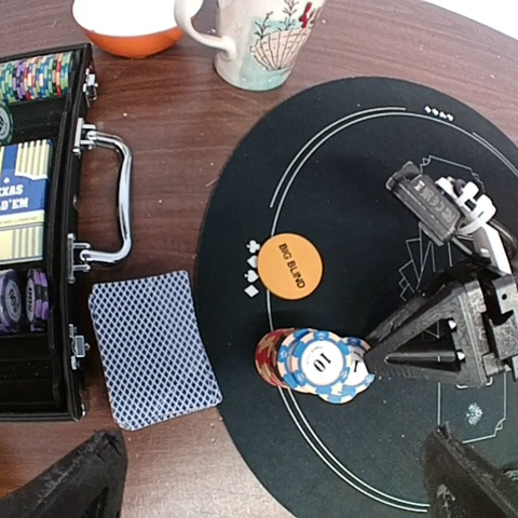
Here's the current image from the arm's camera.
For the arm to point straight at the mug at pixel [266, 37], its up/down shift in the gripper's own frame is 5.8 in up.
To point right at the boxed deck at pixel [7, 206], I need to shift 7.3 in left and 1.6 in up.
Relative to where the gripper currently aims, the orange bowl at pixel [125, 26] lies 4.9 in left and 6.6 in up.
The distance separating the orange disc marked BIG BLIND at pixel [284, 267] from the fingertips is 6.9 in.
With the gripper as reference, the open black case at pixel [24, 400] sits to the left.
